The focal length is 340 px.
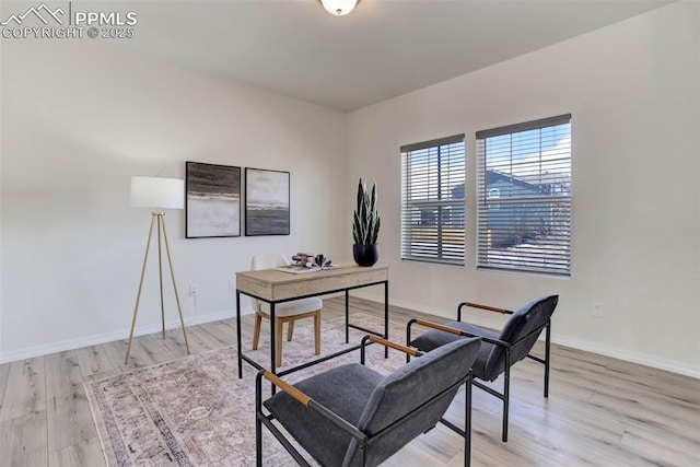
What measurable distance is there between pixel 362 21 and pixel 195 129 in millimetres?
2229

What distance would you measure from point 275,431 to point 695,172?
138 inches

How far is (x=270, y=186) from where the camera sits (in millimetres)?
4570

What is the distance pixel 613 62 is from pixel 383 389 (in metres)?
3.57

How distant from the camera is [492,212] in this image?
3.85 metres

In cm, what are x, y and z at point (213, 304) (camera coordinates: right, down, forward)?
(-166, 87, 413)

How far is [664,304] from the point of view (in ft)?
9.19

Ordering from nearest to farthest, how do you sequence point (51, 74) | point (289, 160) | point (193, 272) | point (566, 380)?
1. point (566, 380)
2. point (51, 74)
3. point (193, 272)
4. point (289, 160)

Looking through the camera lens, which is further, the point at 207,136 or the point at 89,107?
the point at 207,136

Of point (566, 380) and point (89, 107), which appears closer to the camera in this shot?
point (566, 380)

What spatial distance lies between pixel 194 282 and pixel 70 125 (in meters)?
1.94

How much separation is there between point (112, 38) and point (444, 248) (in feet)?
13.7

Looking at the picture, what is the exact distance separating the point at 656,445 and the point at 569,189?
2.19 m

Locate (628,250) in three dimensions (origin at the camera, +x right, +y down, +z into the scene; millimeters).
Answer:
(2428, 153, 2961)

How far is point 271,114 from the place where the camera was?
459cm

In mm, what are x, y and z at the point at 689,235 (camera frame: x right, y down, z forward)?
(2679, 17, 2678)

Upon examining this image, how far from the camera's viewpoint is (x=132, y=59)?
11.5ft

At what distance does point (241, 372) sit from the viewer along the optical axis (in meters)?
2.59

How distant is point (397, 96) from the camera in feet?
15.6

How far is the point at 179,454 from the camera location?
1761 mm

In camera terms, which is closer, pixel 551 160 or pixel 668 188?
pixel 668 188

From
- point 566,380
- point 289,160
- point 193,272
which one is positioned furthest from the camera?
point 289,160

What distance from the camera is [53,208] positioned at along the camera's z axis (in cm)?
309
